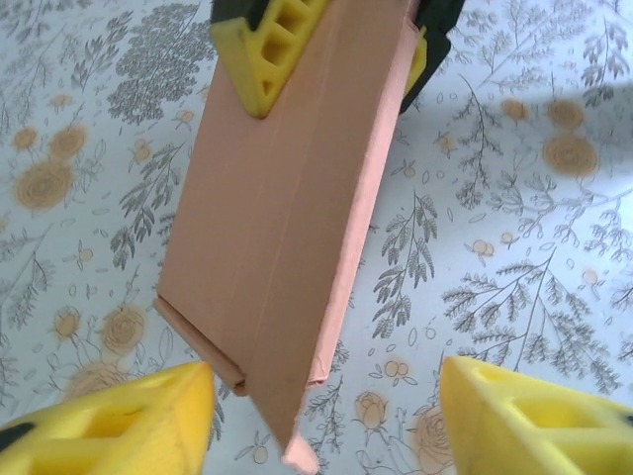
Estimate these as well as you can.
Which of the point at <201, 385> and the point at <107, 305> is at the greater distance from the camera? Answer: The point at <107, 305>
